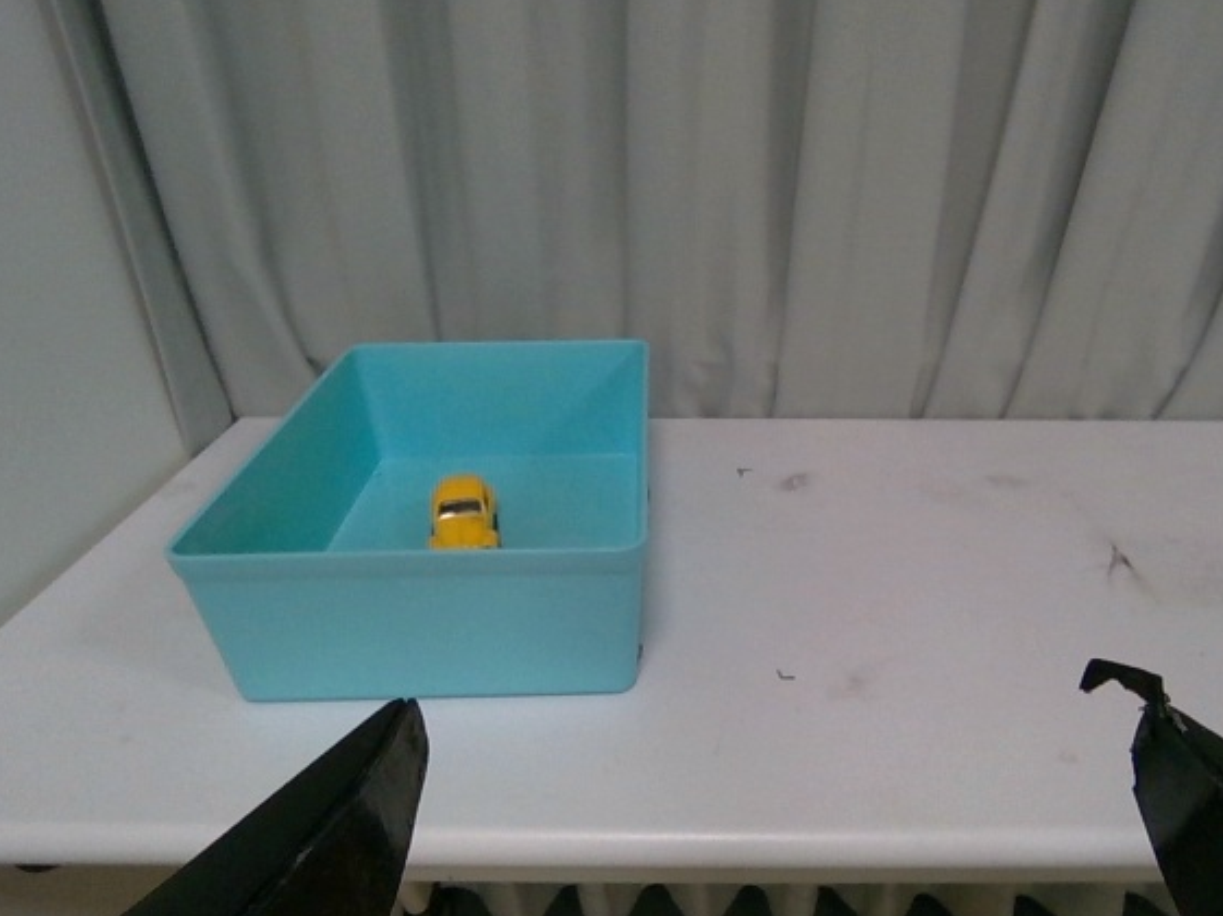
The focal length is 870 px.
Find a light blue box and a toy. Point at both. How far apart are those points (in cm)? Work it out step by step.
Light blue box: pixel (328, 533), depth: about 61.3 cm
Toy: pixel (463, 500), depth: about 58.4 cm
Gap across the image: about 10.6 cm
Depth gap = 61.3 - 58.4 = 2.9 cm
Total distance = sqrt(gap across the image^2 + depth gap^2) = sqrt(10.6^2 + 2.9^2) = 11.0 cm
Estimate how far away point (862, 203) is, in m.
0.65
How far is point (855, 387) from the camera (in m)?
0.72
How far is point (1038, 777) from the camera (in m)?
0.43
